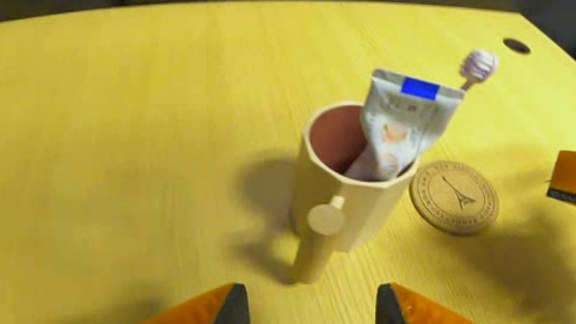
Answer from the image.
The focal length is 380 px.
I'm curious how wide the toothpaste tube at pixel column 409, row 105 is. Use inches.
1.7
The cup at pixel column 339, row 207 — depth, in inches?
8.5
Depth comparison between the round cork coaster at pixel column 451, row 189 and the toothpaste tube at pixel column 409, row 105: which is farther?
round cork coaster
